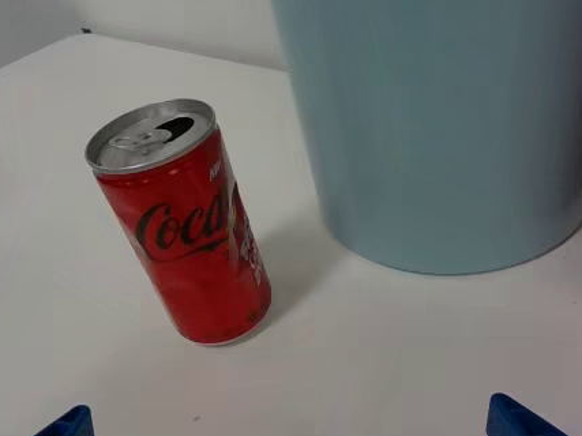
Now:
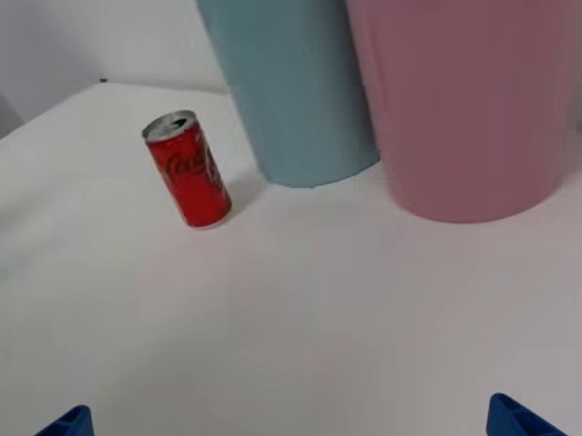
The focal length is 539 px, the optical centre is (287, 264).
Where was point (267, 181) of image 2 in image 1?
[341, 251]
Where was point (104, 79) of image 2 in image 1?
[87, 29]
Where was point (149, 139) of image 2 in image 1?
[104, 167]
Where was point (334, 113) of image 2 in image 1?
[531, 141]
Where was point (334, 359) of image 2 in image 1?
out of view
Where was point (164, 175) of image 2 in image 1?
[135, 242]
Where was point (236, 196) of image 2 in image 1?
[279, 273]
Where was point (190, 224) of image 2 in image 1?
[184, 334]
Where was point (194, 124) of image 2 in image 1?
[209, 137]
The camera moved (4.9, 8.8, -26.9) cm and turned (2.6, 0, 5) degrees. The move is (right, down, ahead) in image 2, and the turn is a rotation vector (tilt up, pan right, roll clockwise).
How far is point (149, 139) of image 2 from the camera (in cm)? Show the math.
Match in image 1: (104, 167)
Lens distortion: small
Without the rotation = (104, 167) rotated by (-2.6, 0, -5) degrees = (99, 208)
Shift in y = 208 - 139 = 69 px
Pixels from centre = 208 - 264 = -56 px
Depth = (focal length * move down - pixels from centre * move ahead) / shift = (539 * 8.8 - (-56) * (-26.9)) / 69 = (4743.2 - 1506.4) / 69 = 3236.8 / 69 = 46.9 cm
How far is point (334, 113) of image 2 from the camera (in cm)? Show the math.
Match in image 1: (531, 141)
Lens distortion: small
Without the rotation = (531, 141) rotated by (-2.6, 0, -5) degrees = (518, 146)
Shift in x = 518 - 334 = 184 px
Pixels from centre = 518 - 287 = 231 px
Depth = (focal length * move right - pixels from centre * move ahead) / shift = (539 * 4.9 - 231 * (-26.9)) / 184 = (2641.1 - (-6213.9)) / 184 = 8855 / 184 = 48.1 cm
